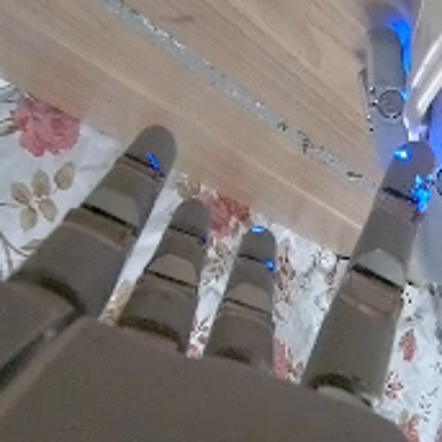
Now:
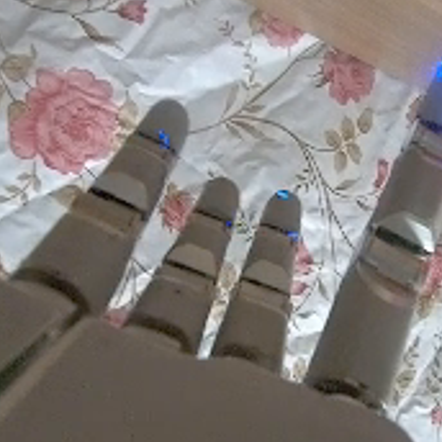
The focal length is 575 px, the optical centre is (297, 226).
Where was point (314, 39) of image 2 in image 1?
[3, 82]
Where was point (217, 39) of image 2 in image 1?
out of view
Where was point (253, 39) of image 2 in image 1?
out of view
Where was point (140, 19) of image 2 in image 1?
out of view
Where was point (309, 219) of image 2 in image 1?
out of view
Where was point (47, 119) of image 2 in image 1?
out of view
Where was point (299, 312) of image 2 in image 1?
out of view
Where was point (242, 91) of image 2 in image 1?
out of view
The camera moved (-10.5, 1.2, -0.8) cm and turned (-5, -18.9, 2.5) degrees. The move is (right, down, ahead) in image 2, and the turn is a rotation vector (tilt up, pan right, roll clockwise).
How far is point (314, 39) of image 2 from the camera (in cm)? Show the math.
Match in image 1: (3, 82)
Lens distortion: small, but non-square pixels can throw off triangulation
Depth ≈ 55.3 cm
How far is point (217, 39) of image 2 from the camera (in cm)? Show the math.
Match in image 1: out of view, so can't triangulate
Depth ≈ 50.7 cm
